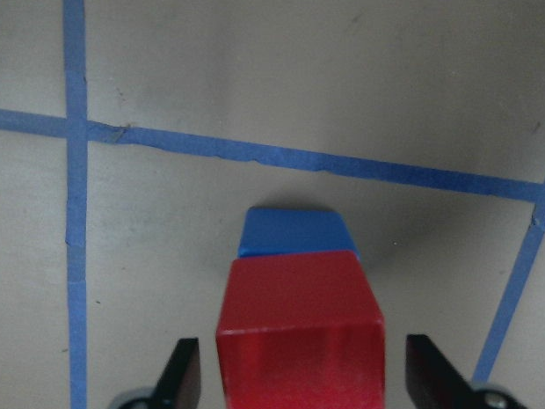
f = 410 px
1. What's the distance to the point at (273, 46) from the camera position?
18.4 centimetres
2. Does the point at (27, 323) lie beyond 16 centimetres of the camera? (Y/N)
Y
3. The point at (250, 370) is how far from the camera?
12.3 centimetres
4. How far is the point at (444, 305) from where the picture was taken?
22.7 centimetres
5. Please tell me the depth of the point at (77, 386) as seen from the camera.
24.5 centimetres
6. Camera-to-point at (127, 146) range?
19.9 centimetres
7. I need the actual distance from the point at (444, 305) to the point at (273, 46), not the on-screen one.
16.4 centimetres
8. What is the depth value of the point at (498, 339)?
23.4 centimetres
